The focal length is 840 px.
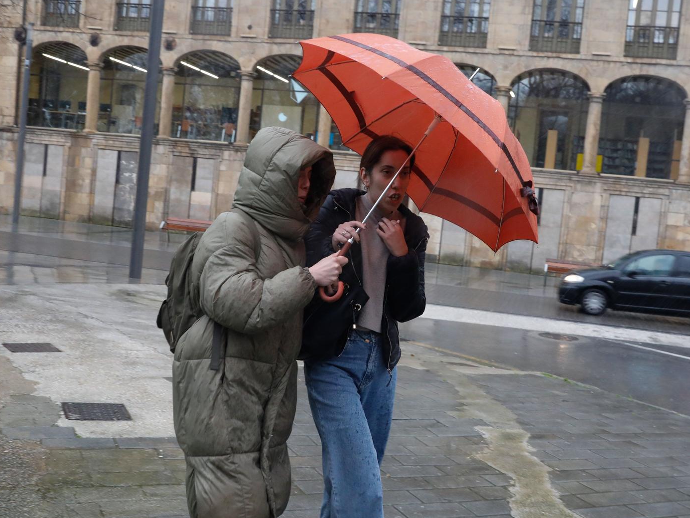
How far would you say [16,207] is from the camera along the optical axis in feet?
89.6

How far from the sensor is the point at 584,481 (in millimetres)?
5122

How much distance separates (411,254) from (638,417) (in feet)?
16.1

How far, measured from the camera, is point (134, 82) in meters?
33.4

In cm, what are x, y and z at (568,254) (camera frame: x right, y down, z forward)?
(760, -15, 2822)

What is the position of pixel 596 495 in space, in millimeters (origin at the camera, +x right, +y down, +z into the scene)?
(1473, 1386, 4853)

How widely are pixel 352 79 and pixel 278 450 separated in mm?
1580

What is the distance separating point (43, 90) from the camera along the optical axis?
3431cm

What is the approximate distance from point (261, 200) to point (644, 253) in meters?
15.5

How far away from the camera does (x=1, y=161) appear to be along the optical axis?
33276mm

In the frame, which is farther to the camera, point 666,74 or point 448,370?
point 666,74

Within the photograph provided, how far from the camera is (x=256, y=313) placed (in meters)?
2.54

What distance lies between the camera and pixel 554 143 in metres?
29.6

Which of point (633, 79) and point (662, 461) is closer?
point (662, 461)

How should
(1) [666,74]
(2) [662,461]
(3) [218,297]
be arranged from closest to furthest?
(3) [218,297]
(2) [662,461]
(1) [666,74]

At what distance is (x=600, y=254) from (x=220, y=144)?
14290 mm

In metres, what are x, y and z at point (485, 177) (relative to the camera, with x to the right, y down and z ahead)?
(0.58, -0.33, 3.41)

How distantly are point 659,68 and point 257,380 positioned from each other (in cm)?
2826

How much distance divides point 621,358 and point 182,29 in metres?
24.8

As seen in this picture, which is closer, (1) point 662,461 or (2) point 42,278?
(1) point 662,461

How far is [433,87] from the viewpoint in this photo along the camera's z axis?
3.02 metres

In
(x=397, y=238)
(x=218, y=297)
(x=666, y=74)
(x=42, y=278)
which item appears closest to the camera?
(x=218, y=297)

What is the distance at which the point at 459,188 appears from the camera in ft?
11.6
